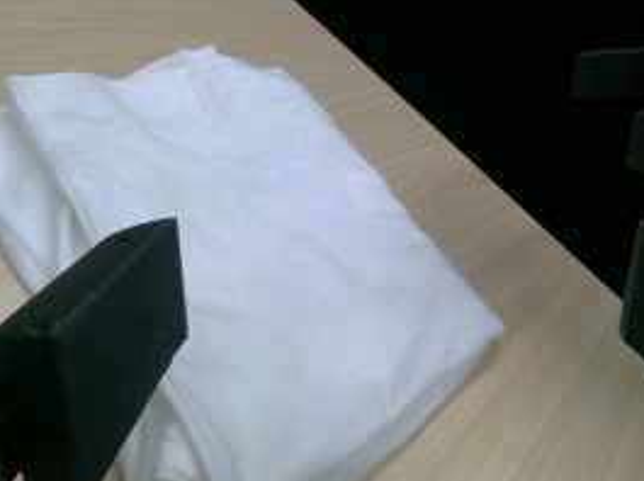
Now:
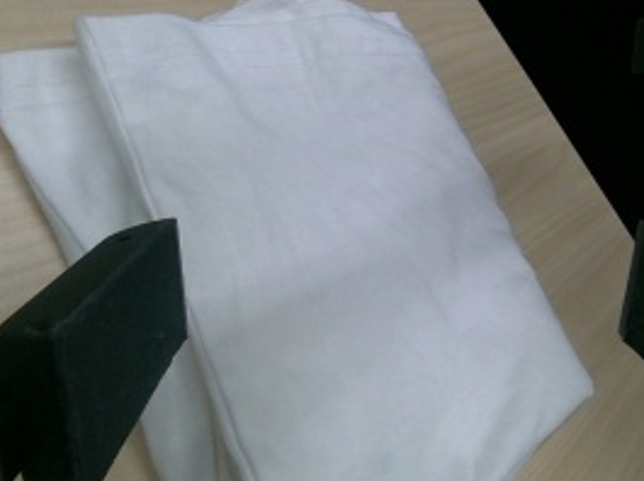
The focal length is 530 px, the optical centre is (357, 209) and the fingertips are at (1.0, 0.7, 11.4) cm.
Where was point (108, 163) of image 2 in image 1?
[36, 177]
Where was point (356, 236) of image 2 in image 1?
[259, 220]
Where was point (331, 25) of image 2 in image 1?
[221, 73]
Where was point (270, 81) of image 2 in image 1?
[173, 115]
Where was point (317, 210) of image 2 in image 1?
[221, 202]
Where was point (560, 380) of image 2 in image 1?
[467, 317]
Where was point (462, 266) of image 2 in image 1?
[362, 239]
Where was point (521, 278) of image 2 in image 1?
[420, 246]
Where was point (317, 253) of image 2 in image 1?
[226, 235]
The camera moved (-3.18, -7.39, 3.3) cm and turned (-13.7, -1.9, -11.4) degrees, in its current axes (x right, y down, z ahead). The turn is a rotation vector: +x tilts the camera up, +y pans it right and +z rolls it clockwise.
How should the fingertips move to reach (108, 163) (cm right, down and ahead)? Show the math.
Match in image 1: (36, 177)
Lens distortion: small
Corrected for the turn = (36, 177) rotated by (13.7, 1.9, 11.4) degrees = (67, -17)
Parallax in y = -17 - 163 = -180 px
Pixels from centre = -17 - 209 = -226 px
Depth = (focal length · move down - pixels from centre · move ahead) / parallax = (530 · (-7.39) - (-226) · 3.3) / (-180) = (-3916.7 - (-745.8)) / (-180) = -3170.9 / (-180) = 17.6 cm
Right of the camera = (x - centre x) · depth / focal length = (108 - 357) · 17.6 / 530 = -8.3 cm
Down from the camera = (y - centre y) · depth / focal length = (163 - 209) · 17.6 / 530 = -1.5 cm
From the fingertips = (right, down, depth) - fingertips = (-8.3, -1.5, 17.6) - (1.0, 0.7, 11.4) = (-9.3, -2.2, 6.2) cm
Would closing now pinch that exact spot? no
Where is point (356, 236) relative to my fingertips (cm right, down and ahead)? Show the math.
Match in image 1: (259, 220)
Lens distortion: small
Corrected for the turn = (259, 220) rotated by (13.7, 1.9, 11.4) degrees = (287, 74)
Parallax in y = 74 - 236 = -162 px
Pixels from centre = 74 - 209 = -135 px
Depth = (focal length · move down - pixels from centre · move ahead) / parallax = (530 · (-7.39) - (-135) · 3.3) / (-162) = (-3916.7 - (-445.5)) / (-162) = -3471.2 / (-162) = 21.4 cm
Right of the camera = (x - centre x) · depth / focal length = (356 - 357) · 21.4 / 530 = 0.0 cm
Down from the camera = (y - centre y) · depth / focal length = (236 - 209) · 21.4 / 530 = 1.1 cm
From the fingertips = (right, down, depth) - fingertips = (0.0, 1.1, 21.4) - (1.0, 0.7, 11.4) = (-1.0, 0.4, 10.0) cm
Would closing now pinch that exact spot? no
